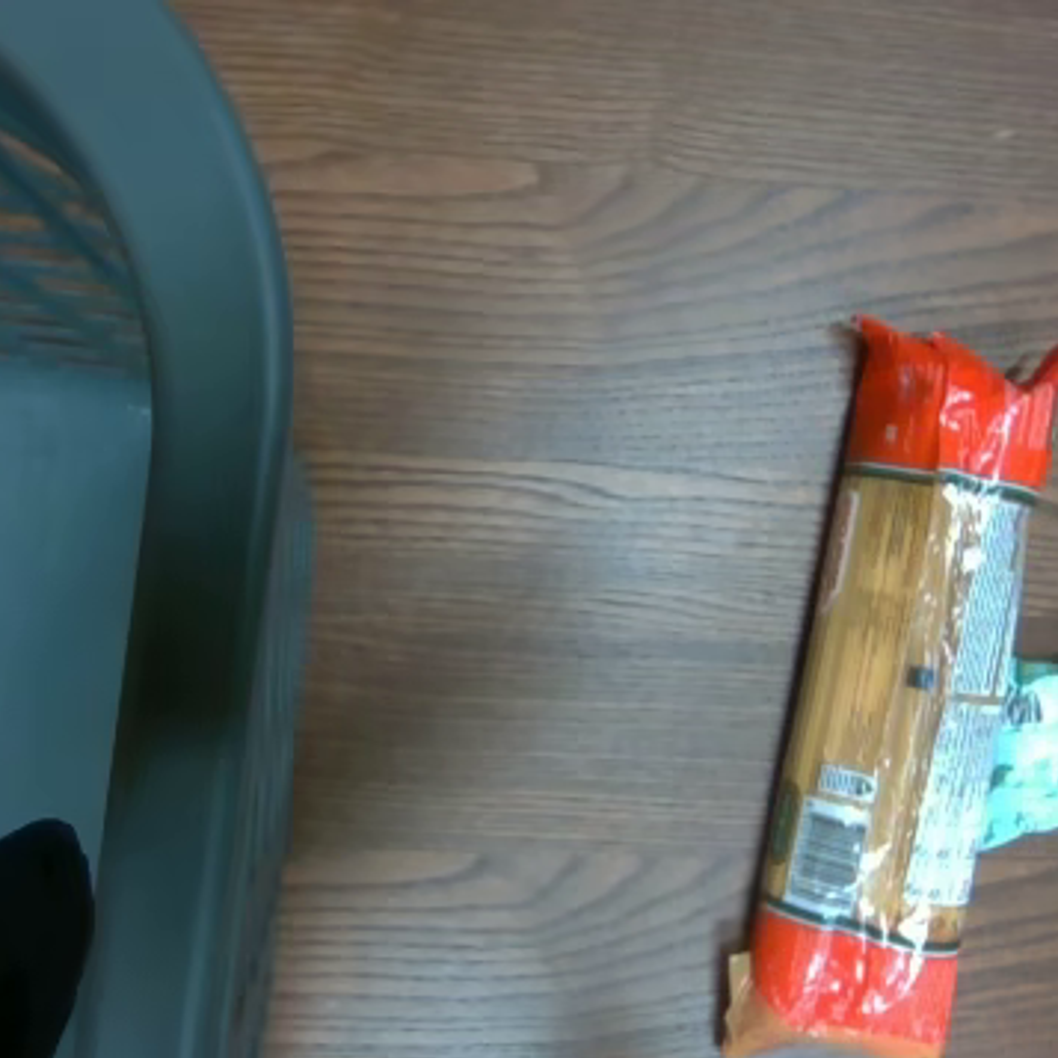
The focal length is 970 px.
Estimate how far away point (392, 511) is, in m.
0.392
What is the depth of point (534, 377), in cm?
39.6
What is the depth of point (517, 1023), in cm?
40.1
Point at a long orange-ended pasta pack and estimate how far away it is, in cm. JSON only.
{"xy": [846, 973], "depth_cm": 37.6}
